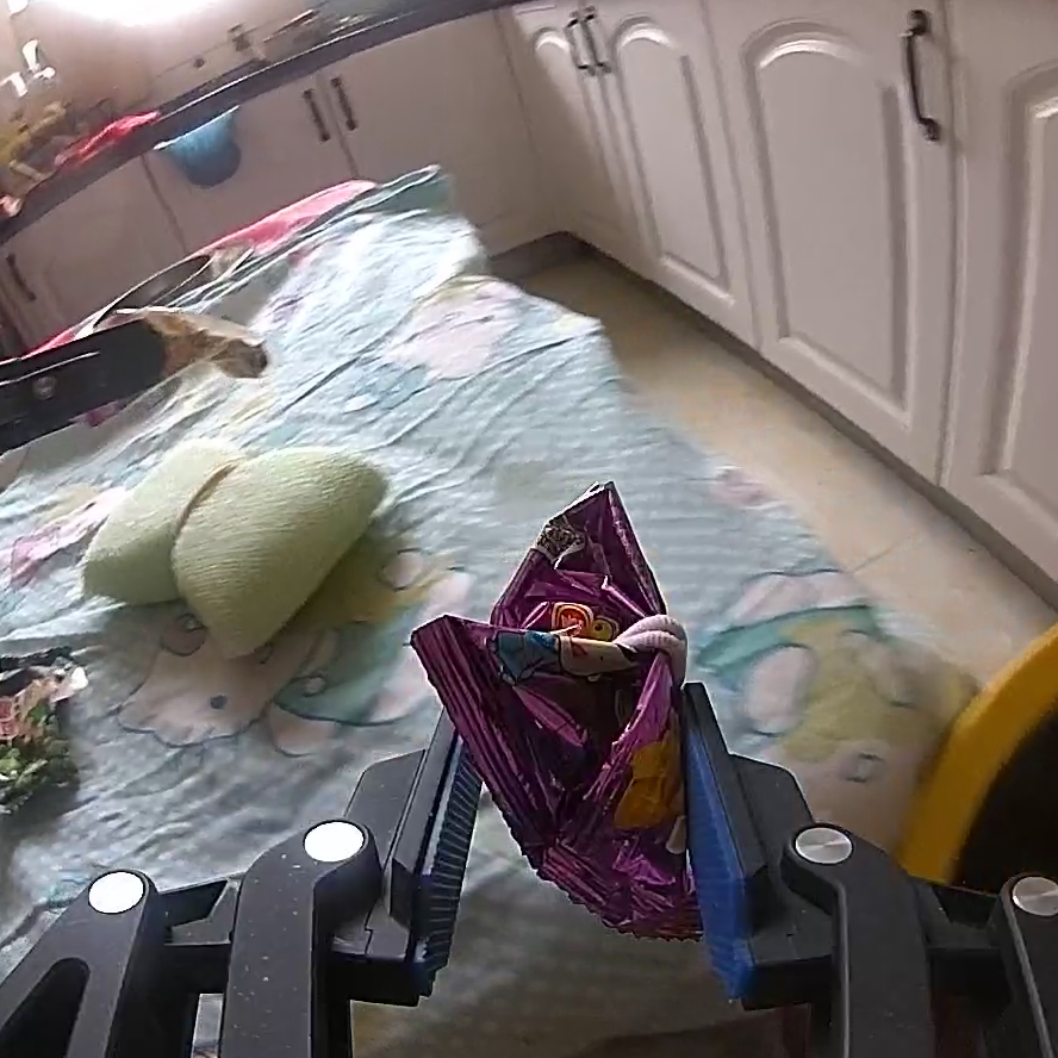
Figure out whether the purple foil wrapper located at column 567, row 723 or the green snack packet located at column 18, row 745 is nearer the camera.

The nearer one is the purple foil wrapper.

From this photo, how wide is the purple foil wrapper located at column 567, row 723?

Roughly 3.2 centimetres.

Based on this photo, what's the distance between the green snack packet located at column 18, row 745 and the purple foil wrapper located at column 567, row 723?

Around 23.3 centimetres, point to point.

